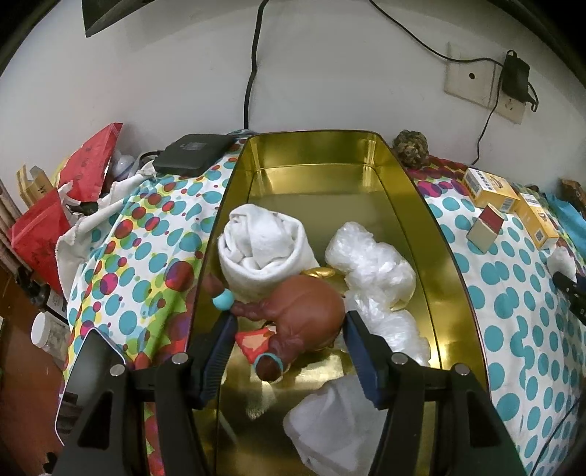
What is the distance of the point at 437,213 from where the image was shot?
21.5 cm

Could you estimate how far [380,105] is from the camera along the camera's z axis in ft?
0.897

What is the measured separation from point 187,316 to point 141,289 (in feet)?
0.213

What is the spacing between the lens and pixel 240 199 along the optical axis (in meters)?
0.207

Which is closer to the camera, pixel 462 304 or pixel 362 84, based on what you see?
pixel 462 304

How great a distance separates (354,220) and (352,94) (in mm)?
203

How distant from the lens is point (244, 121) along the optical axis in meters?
0.334

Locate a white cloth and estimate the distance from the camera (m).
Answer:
(329, 433), 0.068 m

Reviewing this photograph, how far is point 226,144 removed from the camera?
12.62 inches

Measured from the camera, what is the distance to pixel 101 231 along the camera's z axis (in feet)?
0.837

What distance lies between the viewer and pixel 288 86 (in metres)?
0.279

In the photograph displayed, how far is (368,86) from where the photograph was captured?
0.256 m

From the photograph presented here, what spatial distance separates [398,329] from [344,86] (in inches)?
12.24

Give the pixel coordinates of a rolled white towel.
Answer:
(263, 249)

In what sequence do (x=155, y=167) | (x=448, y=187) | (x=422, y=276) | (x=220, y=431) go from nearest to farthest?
(x=220, y=431) → (x=422, y=276) → (x=448, y=187) → (x=155, y=167)

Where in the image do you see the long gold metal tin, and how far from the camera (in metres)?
(421, 219), 0.155 metres

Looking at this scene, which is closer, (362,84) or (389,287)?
(389,287)

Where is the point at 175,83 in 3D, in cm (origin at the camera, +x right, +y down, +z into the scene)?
(-19.6, -26.8, 27.9)

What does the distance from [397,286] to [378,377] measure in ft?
0.252

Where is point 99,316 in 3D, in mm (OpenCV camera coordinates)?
(-198, 76, 156)
